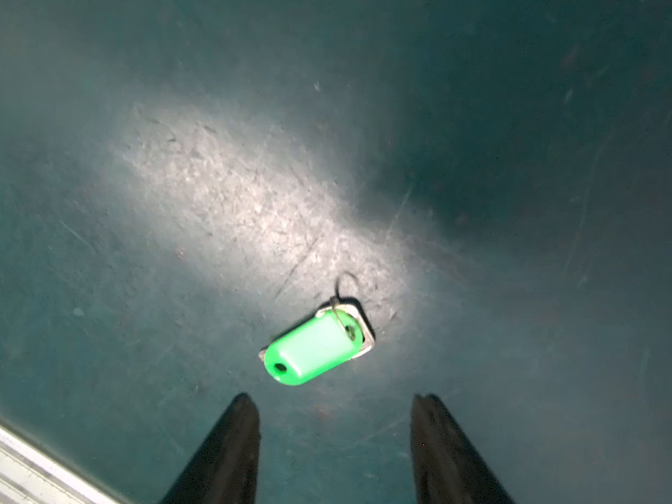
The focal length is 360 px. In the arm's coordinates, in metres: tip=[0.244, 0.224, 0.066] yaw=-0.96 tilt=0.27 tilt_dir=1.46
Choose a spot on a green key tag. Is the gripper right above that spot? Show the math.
Green key tag: pixel (332, 337)
Where the gripper would land: (360, 300)
Offset right in the image ≈ -0.010 m
Offset up in the image ≈ -0.016 m
Image right, in the arm's axes = (cos(yaw), sin(yaw)) = (cos(-0.96), sin(-0.96)) = (0.574, -0.819)
Image up, in the arm's axes = (-sin(yaw), cos(yaw)) = (0.819, 0.574)
Move = offset right * image right + offset up * image up = -0.010 * (0.574, -0.819) + (-0.016) * (0.819, 0.574) = (-0.019, -0.001) m
Target = tip + move = (0.244, 0.224) + (-0.019, -0.001) = (0.225, 0.223) m
Length of the move = sqrt((-0.019)^2 + (-0.001)^2) = 0.019 m
Lined up (within 0.02 m)? 0.019 < 0.02, so yes
